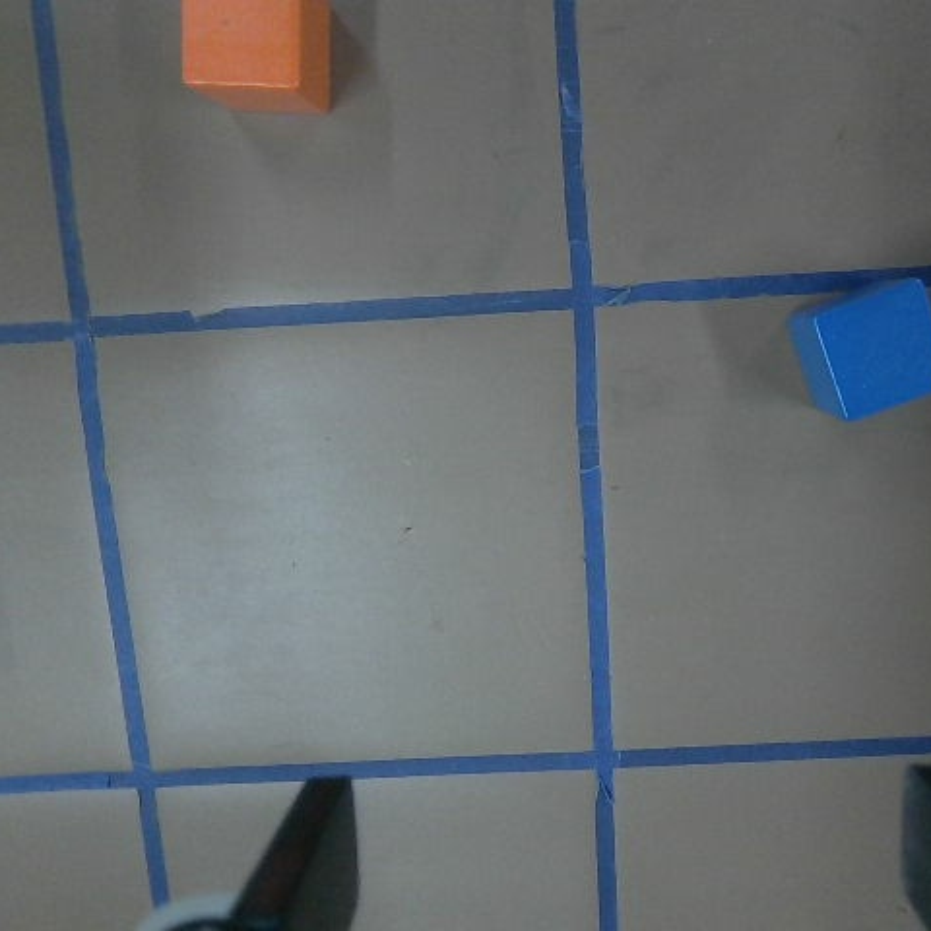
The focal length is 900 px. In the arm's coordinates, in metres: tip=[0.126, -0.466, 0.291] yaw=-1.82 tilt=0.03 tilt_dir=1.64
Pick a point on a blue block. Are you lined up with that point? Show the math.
Blue block: pixel (869, 348)
Spot straight below the gripper: (600, 521)
Offset right in the image ~ 0.116 m
Offset up in the image ~ 0.084 m
Image right, in the arm's axes = (cos(yaw), sin(yaw)) = (cos(-1.82), sin(-1.82)) = (-0.247, -0.969)
Image up, in the arm's axes = (-sin(yaw), cos(yaw)) = (0.969, -0.247)
Move = offset right * image right + offset up * image up = 0.116 * (-0.247, -0.969) + 0.084 * (0.969, -0.247) = (0.053, -0.133) m
Target = tip + move = (0.126, -0.466) + (0.053, -0.133) = (0.179, -0.599) m
Distance to move = sqrt(0.053**2 + (-0.133)**2) = 0.143 m
Lined up (within 0.02 m)? 0.143 >= 0.02, so no
